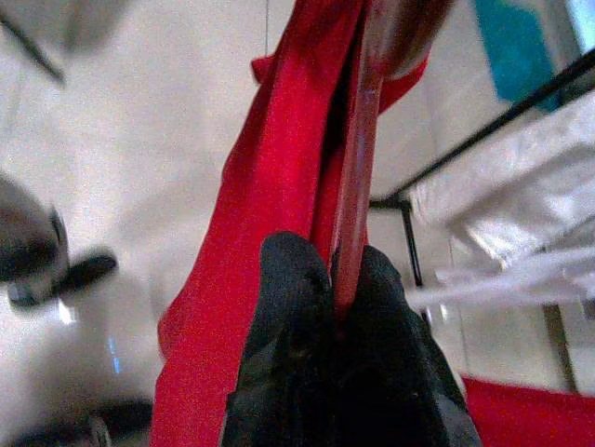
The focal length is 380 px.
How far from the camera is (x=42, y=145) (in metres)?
0.792

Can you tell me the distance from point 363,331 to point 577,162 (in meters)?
0.447

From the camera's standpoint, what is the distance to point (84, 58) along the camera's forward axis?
35.08 inches

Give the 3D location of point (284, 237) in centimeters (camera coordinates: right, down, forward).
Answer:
(-0.3, 0.4, 8.6)

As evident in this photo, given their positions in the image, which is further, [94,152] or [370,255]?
[94,152]

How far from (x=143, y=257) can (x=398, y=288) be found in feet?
2.533

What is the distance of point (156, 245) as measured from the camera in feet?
2.559

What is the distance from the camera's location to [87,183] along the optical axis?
785 millimetres

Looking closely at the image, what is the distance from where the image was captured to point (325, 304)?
0.068 m

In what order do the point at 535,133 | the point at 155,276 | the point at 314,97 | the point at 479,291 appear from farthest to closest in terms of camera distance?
the point at 155,276 → the point at 479,291 → the point at 535,133 → the point at 314,97

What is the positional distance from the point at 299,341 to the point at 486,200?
48.6 centimetres

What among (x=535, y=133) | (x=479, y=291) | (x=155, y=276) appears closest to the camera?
(x=535, y=133)

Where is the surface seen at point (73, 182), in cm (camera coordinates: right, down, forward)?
(-47.0, -7.6, 78.0)

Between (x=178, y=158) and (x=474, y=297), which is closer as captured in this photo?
(x=474, y=297)

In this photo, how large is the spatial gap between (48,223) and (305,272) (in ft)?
1.553

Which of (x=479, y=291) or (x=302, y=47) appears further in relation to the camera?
(x=479, y=291)

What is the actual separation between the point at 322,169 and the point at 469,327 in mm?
996

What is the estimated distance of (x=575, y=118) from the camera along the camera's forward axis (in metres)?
0.362

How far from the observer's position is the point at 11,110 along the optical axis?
80.4 cm

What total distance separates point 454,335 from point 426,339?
3.288ft

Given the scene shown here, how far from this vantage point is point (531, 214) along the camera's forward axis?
0.474 metres

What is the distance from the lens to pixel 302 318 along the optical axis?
0.065 metres

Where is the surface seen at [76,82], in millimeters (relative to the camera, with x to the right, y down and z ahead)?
(-514, -317, 863)
